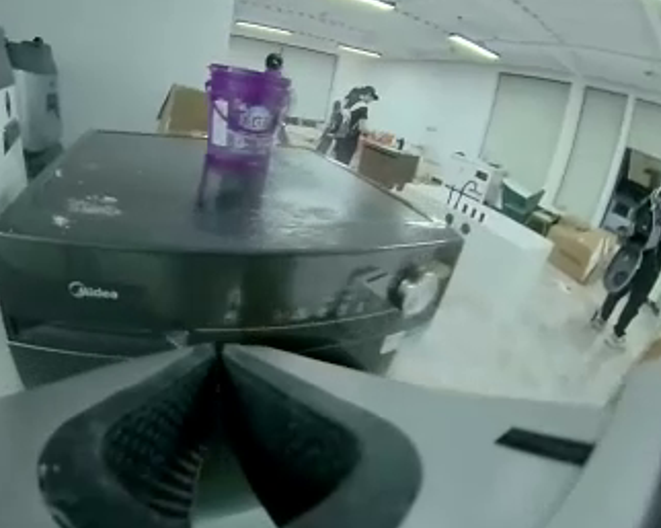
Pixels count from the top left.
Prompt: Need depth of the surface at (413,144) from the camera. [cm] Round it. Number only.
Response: 593

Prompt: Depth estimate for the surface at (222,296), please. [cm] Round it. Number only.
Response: 30

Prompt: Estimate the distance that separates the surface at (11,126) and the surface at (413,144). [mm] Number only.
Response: 6347

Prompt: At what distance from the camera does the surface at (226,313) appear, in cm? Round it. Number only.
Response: 31

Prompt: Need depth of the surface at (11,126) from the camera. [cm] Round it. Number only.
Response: 36

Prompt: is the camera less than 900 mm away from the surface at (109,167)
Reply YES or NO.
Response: YES

